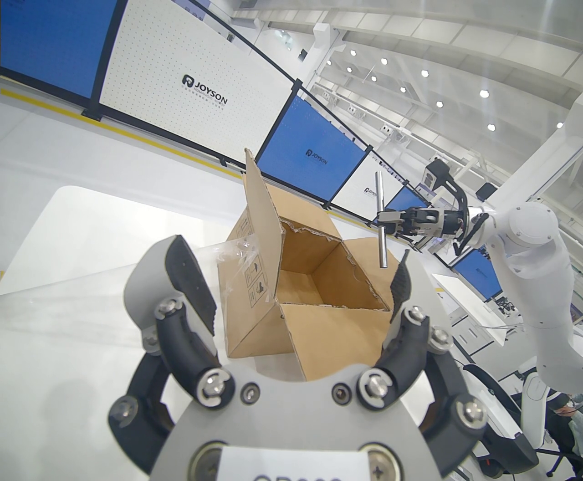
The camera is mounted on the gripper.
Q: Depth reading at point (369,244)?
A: 2.1 feet.
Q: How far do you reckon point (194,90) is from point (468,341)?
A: 12.1 feet.
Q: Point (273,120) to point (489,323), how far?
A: 8.5 feet.
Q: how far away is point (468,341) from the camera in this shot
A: 7.4 feet.
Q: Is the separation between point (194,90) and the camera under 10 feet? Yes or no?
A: Yes.
